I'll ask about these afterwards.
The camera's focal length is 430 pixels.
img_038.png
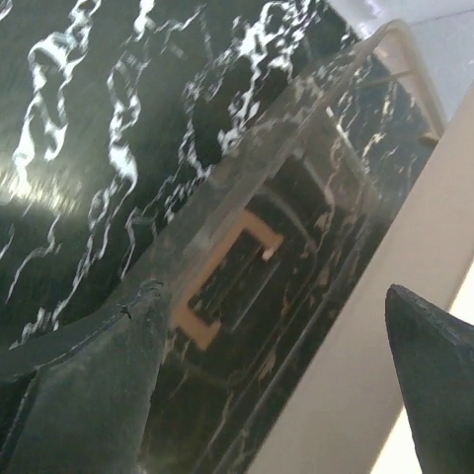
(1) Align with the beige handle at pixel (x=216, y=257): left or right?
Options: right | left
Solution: left
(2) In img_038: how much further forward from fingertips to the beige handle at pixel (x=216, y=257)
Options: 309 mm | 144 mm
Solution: 144 mm
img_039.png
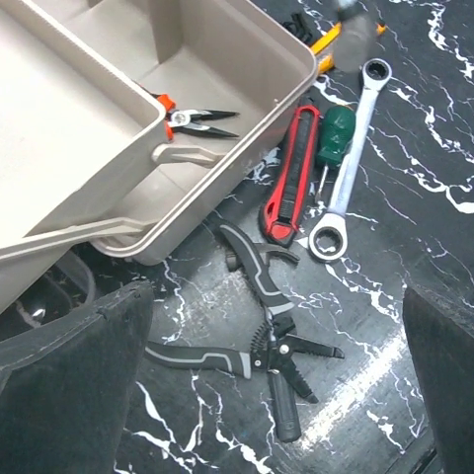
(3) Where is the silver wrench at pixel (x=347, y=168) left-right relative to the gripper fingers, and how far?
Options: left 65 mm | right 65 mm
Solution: right 65 mm
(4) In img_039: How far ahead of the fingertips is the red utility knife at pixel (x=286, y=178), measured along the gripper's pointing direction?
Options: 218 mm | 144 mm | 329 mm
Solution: 218 mm
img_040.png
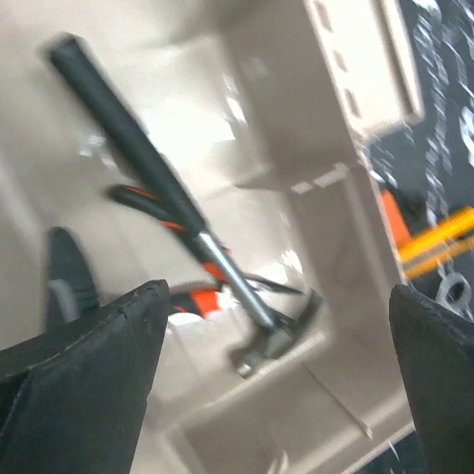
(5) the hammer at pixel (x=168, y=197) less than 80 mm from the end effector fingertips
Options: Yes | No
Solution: No
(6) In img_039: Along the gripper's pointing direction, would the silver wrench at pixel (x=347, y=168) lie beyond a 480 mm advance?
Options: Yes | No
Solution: No
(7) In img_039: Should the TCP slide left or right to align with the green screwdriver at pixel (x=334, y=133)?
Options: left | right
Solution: right
